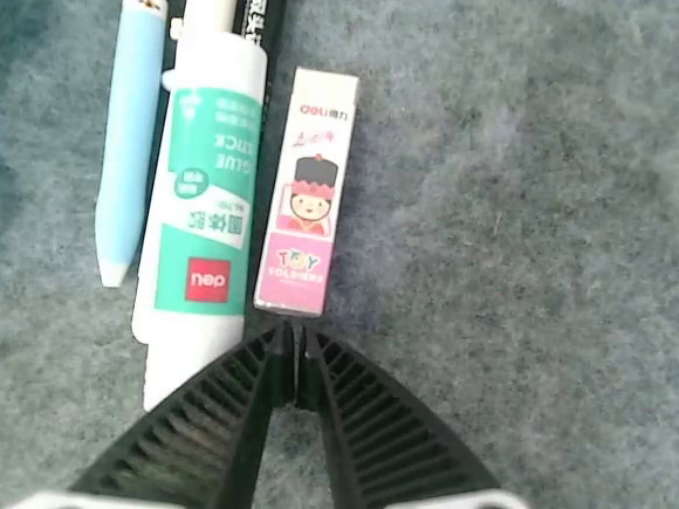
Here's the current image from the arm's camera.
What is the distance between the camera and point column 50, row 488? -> 12.7 centimeters
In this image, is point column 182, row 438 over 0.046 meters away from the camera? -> Yes
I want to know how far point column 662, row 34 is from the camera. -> 14.8 centimeters
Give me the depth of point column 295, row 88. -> 12.5 centimeters
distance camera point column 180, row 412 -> 9.6 centimeters
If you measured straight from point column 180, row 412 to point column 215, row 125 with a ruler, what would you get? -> 6.0 centimeters
